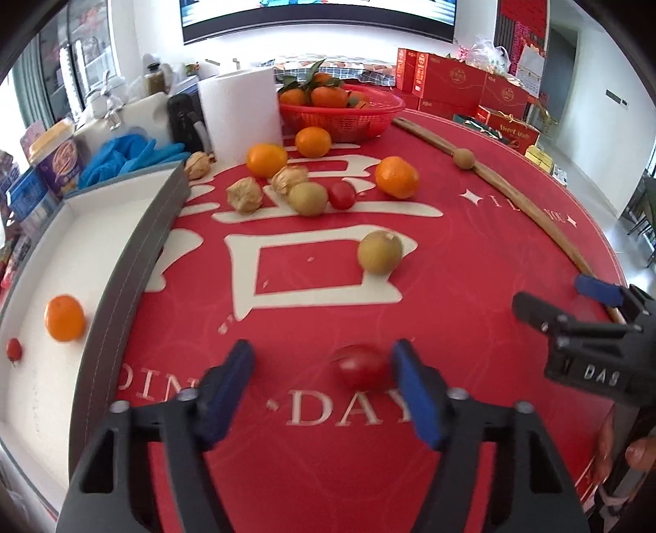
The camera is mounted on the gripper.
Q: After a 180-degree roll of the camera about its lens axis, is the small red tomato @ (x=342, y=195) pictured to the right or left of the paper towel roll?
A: left
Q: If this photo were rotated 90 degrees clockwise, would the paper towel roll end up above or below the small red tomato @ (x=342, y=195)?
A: above
